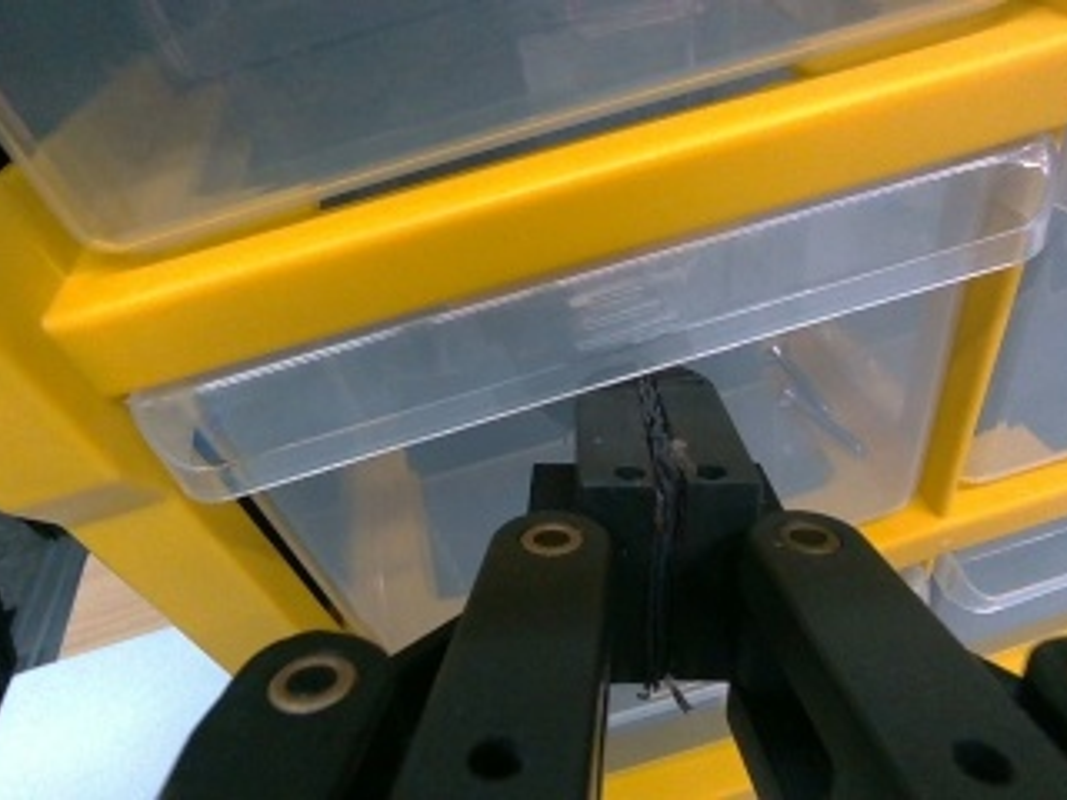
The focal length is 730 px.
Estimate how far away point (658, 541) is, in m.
0.083
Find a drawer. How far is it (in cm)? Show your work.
Pixel: (288, 418)
Opposite edges: (161, 452), (1047, 202)
Apparent span = √((1047 - 161)² + (452 - 202)²) = 921 px
Physical span ≈ 11.4 cm
Distance from the camera = focal length × physical span / apparent span = 730 × 11.4 / 921 = 9.0 cm
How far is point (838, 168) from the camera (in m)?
0.084
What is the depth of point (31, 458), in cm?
7.7
